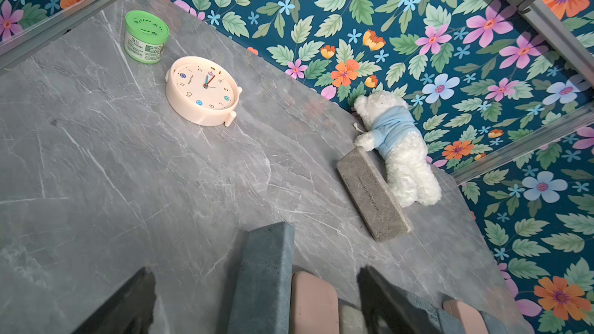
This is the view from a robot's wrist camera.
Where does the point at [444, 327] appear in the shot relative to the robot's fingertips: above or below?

below

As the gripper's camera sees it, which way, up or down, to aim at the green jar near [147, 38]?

up

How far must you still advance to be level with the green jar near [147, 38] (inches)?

13.9 inches

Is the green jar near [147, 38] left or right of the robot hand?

left

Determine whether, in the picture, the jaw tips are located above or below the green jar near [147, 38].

below

